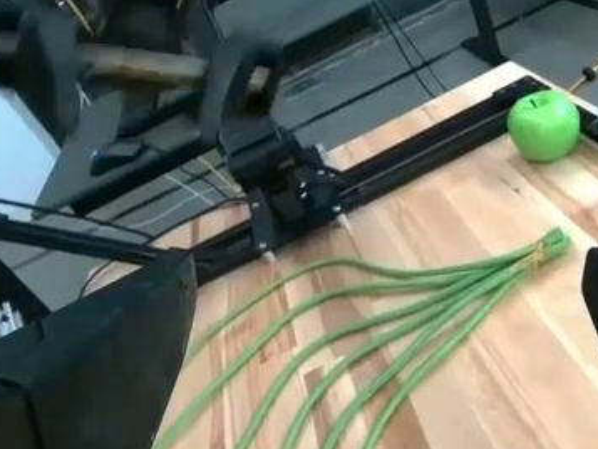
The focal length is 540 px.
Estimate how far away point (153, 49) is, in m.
0.338
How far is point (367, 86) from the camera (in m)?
3.195
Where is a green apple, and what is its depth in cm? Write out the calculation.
Position in the image: (543, 118)
Opposite edges: (508, 126), (578, 126)
Span in pixels = 578 - 508 = 70 px
Actual span: about 7.7 cm
Distance = focal length * actual span / span in pixels = 540 * 7.7 / 70 = 59.4 cm
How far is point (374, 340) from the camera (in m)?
0.524
